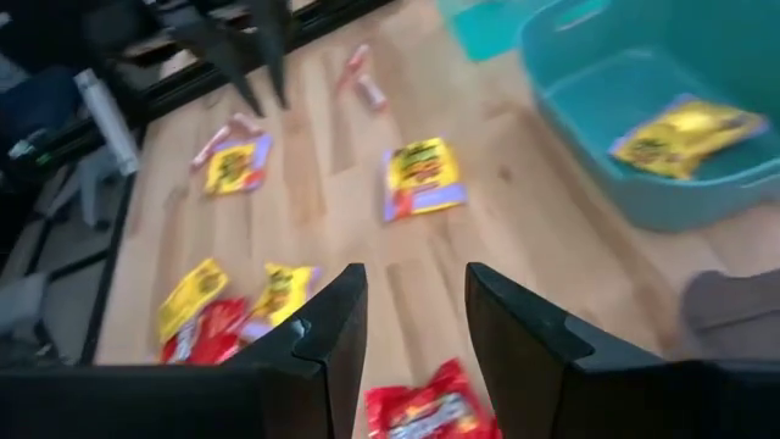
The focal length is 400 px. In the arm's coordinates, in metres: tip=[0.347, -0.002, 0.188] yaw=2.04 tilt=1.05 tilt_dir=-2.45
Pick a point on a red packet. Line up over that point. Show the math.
Red packet: at (436, 410)
Going straight down, the gripper lands at: (514, 415)
Error right in the image ≈ -0.045 m
Error up in the image ≈ 0.002 m
Image right, in the arm's axes = (cos(yaw), sin(yaw)) = (cos(2.04), sin(2.04)) = (-0.452, 0.892)
Image up, in the arm's axes = (-sin(yaw), cos(yaw)) = (-0.892, -0.452)
Move = error right × image right + error up × image up = -0.045 × (-0.452, 0.892) + 0.002 × (-0.892, -0.452) = (0.019, -0.041) m
Target = tip + move = (0.347, -0.002) + (0.019, -0.041) = (0.366, -0.043) m
Distance to move = √(0.019² + (-0.041)²) = 0.045 m
Lined up already (within 0.02 m)? 0.045 ≥ 0.02, so no
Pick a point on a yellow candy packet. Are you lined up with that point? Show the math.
Yellow candy packet: at (199, 288)
Going straight down, the gripper lands at: (514, 415)
Error right in the image ≈ -0.270 m
Error up in the image ≈ 0.124 m
Image right, in the arm's axes = (cos(yaw), sin(yaw)) = (cos(2.04), sin(2.04)) = (-0.452, 0.892)
Image up, in the arm's axes = (-sin(yaw), cos(yaw)) = (-0.892, -0.452)
Move = error right × image right + error up × image up = -0.270 × (-0.452, 0.892) + 0.124 × (-0.892, -0.452) = (0.011, -0.297) m
Target = tip + move = (0.347, -0.002) + (0.011, -0.297) = (0.358, -0.299) m
Distance to move = √(0.011² + (-0.297)²) = 0.297 m
Lined up (within 0.02 m)? 0.297 ≥ 0.02, so no
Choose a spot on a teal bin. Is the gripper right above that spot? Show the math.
Teal bin: at (622, 54)
Going straight down, the gripper lands at: (514, 415)
Error right in the image ≈ 0.155 m
Error up in the image ≈ 0.287 m
Image right, in the arm's axes = (cos(yaw), sin(yaw)) = (cos(2.04), sin(2.04)) = (-0.452, 0.892)
Image up, in the arm's axes = (-sin(yaw), cos(yaw)) = (-0.892, -0.452)
Move = error right × image right + error up × image up = 0.155 × (-0.452, 0.892) + 0.287 × (-0.892, -0.452) = (-0.326, 0.009) m
Target = tip + move = (0.347, -0.002) + (-0.326, 0.009) = (0.021, 0.007) m
Distance to move = √((-0.326)² + 0.009²) = 0.326 m
Lined up (within 0.02 m)? 0.326 ≥ 0.02, so no
